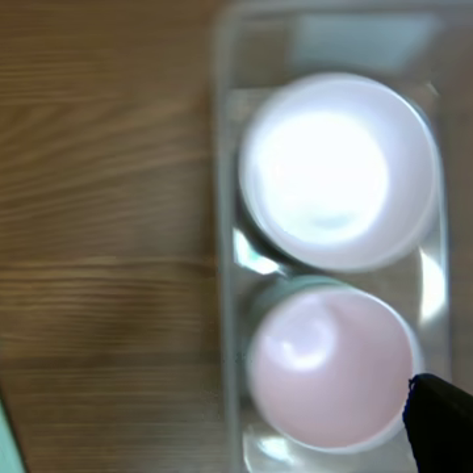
From where this photo was taken, how far away is the white bowl at pixel (340, 175) (centimeters)?
Approx. 29.8cm
Operator check: the white bowl at pixel (340, 175) left or right of TCP?
Right
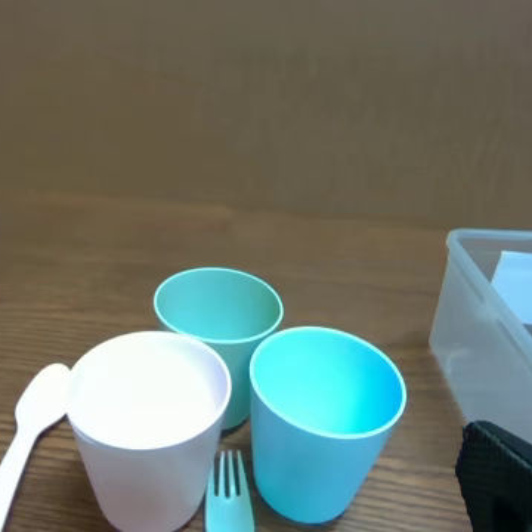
From where this photo was taken, how far away is the light blue fork at pixel (228, 503) (centimeters)?
Approx. 25.8cm
Operator check: the teal cup at pixel (330, 390) left or right of TCP?
Right
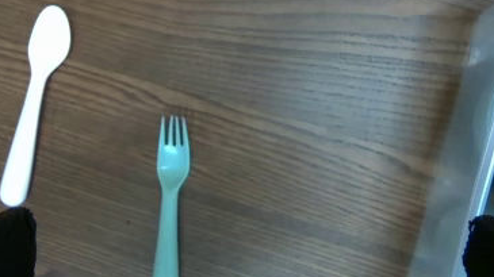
From where this photo was taken, how far away is the white spoon at pixel (50, 35) (centimeters)?
Approx. 34.7cm
Operator check: the light blue fork at pixel (173, 149) left or right of TCP?
Left
